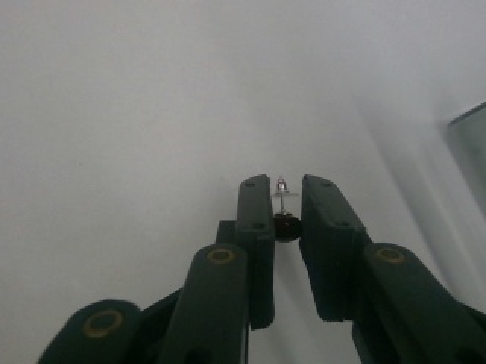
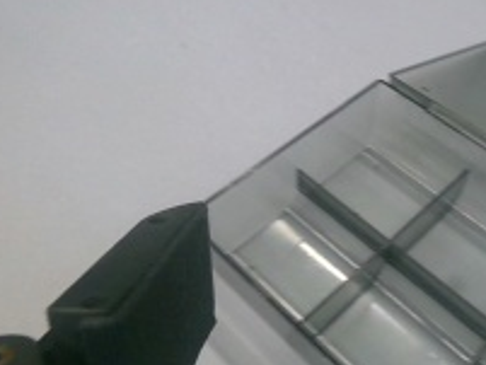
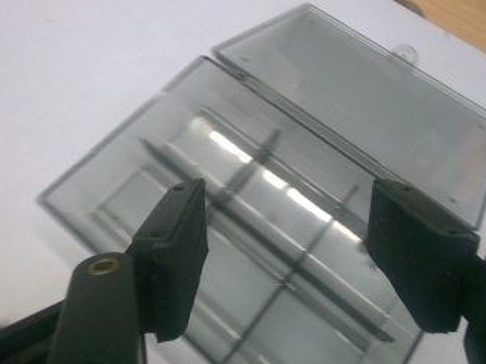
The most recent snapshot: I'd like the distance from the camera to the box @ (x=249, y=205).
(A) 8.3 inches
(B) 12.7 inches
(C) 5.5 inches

(A)

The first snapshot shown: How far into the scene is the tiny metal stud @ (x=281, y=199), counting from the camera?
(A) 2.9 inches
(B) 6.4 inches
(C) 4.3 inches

(C)

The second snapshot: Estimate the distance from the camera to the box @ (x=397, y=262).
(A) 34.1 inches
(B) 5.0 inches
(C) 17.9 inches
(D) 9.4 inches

(D)

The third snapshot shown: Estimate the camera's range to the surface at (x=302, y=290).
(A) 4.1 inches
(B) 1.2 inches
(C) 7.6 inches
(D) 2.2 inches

(C)

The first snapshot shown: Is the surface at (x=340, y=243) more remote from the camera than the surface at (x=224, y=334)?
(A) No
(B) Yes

(B)

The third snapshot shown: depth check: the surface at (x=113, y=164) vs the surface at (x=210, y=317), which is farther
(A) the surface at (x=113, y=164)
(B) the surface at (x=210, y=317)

(A)

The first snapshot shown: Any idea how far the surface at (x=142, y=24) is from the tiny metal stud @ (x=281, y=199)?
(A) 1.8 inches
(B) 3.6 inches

(B)

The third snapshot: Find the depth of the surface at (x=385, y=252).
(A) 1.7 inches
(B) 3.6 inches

(B)

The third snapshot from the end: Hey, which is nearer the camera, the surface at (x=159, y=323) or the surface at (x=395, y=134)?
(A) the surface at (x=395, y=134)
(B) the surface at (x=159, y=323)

(B)

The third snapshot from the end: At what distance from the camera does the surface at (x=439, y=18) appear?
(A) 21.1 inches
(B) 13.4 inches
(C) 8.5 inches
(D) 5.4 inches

(D)

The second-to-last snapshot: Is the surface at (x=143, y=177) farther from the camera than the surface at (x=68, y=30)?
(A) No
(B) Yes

(A)

